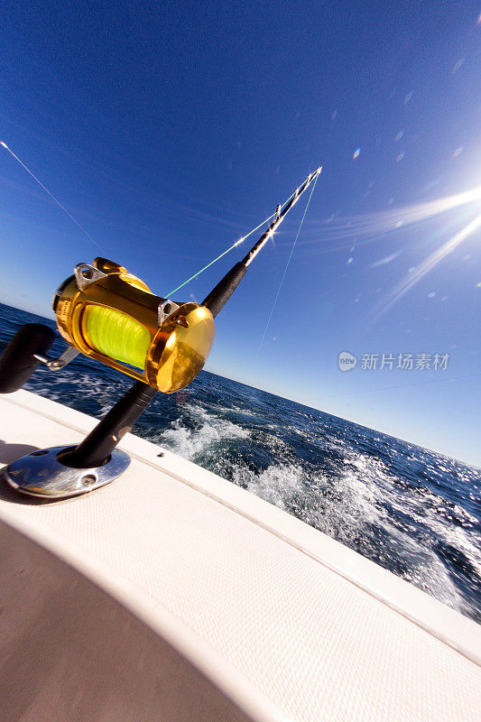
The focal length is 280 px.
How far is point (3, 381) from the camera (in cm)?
27.9
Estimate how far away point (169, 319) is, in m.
0.218
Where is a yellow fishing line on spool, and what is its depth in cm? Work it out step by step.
Position in the image: (116, 335)
Endpoints: (85, 310), (145, 356)
Apparent size = sqrt((145 - 85)^2 + (356 - 310)^2) = 76 px
Physical size ≈ 6.6 cm
Distance from the camera = focal length * physical size / apparent size = 280 * 6.6 / 76 = 24.3 cm
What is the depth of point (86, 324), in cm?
24.9
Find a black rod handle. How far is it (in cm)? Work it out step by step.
Position in the image: (110, 429)
Endpoints: (74, 467), (151, 386)
Apparent size = sqrt((151 - 74)^2 + (467 - 386)^2) = 112 px
Physical size ≈ 11.7 cm
Distance from the camera = focal length * physical size / apparent size = 280 * 11.7 / 112 = 29.2 cm
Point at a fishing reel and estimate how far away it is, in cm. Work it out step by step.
Position in the image: (133, 327)
Endpoints: (59, 289), (205, 361)
Apparent size = sqrt((205 - 59)^2 + (361 - 289)^2) = 163 px
Physical size ≈ 13.5 cm
Distance from the camera = focal length * physical size / apparent size = 280 * 13.5 / 163 = 23.2 cm
